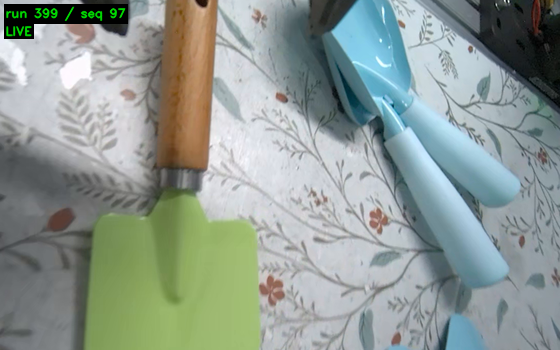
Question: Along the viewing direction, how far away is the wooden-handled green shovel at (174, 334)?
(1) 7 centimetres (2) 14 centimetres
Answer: (2) 14 centimetres

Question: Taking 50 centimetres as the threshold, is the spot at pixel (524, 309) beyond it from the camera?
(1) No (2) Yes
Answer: (1) No

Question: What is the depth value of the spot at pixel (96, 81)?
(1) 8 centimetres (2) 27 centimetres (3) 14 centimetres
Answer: (3) 14 centimetres

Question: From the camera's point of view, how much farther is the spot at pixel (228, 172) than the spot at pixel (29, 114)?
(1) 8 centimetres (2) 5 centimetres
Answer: (2) 5 centimetres

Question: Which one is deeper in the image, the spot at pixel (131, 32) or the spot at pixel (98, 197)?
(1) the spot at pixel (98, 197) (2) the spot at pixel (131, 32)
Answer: (2) the spot at pixel (131, 32)

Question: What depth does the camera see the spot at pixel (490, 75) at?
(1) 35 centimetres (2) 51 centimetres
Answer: (1) 35 centimetres

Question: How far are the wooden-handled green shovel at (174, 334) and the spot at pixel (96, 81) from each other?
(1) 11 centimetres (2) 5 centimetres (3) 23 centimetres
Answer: (1) 11 centimetres

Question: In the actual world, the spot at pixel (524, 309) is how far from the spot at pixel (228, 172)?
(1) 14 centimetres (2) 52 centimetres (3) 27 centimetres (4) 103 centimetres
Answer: (3) 27 centimetres

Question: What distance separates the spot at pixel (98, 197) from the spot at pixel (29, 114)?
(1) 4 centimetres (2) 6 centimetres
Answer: (1) 4 centimetres

